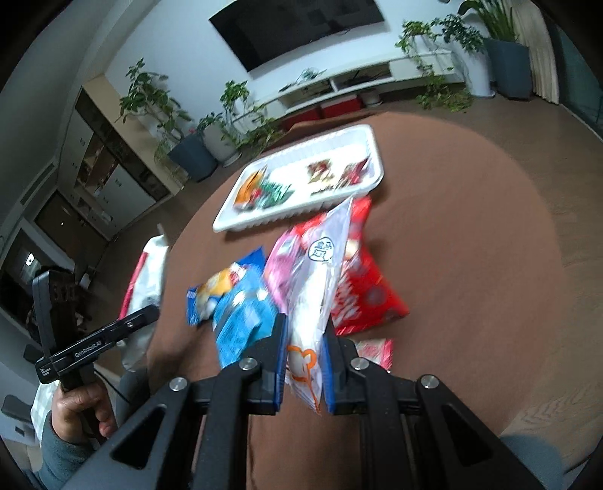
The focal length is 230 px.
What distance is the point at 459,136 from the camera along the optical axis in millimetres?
253

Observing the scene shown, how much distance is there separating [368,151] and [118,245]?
13.318 ft

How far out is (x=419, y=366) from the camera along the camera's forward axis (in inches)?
5.42

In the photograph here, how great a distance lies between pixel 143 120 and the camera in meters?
1.785

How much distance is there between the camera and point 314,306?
112 mm

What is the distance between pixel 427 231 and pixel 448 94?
172.5cm

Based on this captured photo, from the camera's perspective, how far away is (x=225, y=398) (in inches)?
2.24

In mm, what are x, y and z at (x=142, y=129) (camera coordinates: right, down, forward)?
(-1901, -1561, 1894)

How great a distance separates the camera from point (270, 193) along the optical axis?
0.355 m

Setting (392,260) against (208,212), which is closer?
(392,260)

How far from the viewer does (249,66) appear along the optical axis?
1.421 m

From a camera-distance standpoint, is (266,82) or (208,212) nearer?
(208,212)

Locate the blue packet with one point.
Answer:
[241, 320]

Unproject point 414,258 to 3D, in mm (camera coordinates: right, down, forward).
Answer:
(100, -4, 190)

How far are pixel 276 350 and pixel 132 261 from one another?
2749mm

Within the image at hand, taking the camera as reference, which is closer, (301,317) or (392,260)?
(301,317)

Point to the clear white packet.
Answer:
(320, 286)

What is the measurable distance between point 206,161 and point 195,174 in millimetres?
207

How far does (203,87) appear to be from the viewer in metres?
1.562
